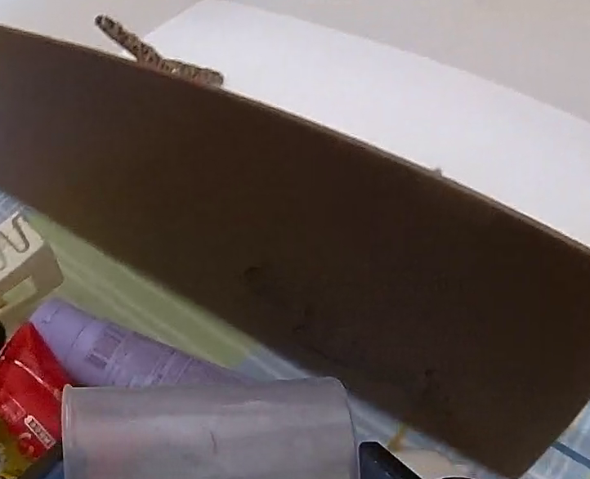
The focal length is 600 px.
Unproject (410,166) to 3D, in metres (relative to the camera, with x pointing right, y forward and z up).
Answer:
(0.028, 0.144, 0.018)

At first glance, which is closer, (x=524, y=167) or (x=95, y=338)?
(x=95, y=338)

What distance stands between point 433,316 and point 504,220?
47mm

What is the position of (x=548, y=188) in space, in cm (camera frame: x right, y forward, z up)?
(13.9, 31.3, 3.0)

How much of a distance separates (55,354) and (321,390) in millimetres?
124

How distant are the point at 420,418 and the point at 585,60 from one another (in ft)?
0.807

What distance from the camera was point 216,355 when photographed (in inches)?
9.72

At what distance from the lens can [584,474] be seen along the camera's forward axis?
0.208 m

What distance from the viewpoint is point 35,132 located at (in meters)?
0.242

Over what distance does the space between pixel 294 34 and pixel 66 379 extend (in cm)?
29.9

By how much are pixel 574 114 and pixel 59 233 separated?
315mm

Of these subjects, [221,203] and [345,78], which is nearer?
[221,203]

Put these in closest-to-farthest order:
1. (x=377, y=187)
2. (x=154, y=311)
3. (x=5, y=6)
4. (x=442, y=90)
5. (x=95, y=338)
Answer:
(x=377, y=187)
(x=95, y=338)
(x=154, y=311)
(x=5, y=6)
(x=442, y=90)

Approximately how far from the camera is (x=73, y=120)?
0.716 feet

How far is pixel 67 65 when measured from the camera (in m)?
0.194

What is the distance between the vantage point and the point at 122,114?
0.644 feet

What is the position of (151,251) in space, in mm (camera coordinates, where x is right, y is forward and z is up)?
(-60, 252, -5)

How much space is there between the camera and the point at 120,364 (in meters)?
0.217

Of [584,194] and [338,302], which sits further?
[584,194]

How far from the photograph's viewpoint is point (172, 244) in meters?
0.237

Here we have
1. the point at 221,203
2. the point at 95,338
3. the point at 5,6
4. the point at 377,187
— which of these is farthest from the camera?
the point at 5,6

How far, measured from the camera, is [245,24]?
0.430 metres

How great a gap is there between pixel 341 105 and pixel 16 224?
0.665ft
